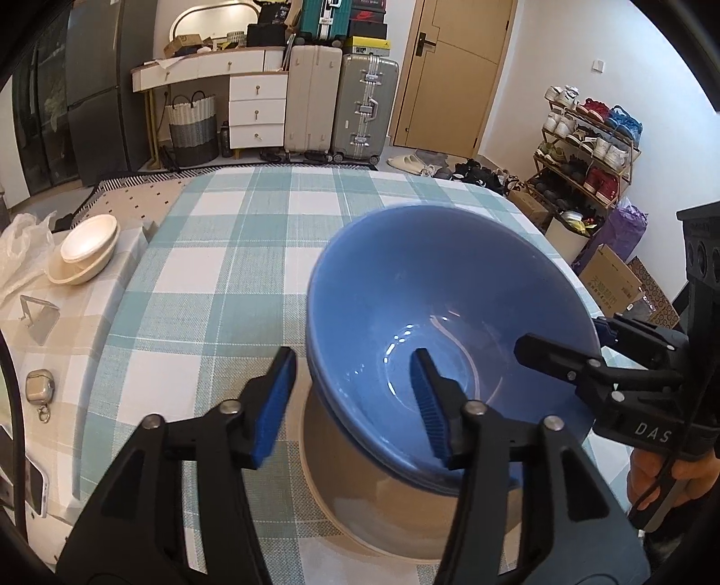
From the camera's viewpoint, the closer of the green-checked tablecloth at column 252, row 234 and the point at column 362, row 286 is the point at column 362, row 286.
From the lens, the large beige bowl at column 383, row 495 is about 18 cm away.
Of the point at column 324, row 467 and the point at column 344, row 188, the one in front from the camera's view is the point at column 324, row 467.
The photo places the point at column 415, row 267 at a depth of 22 cm.
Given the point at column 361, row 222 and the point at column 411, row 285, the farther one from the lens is the point at column 411, row 285.
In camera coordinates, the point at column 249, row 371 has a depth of 26 cm.
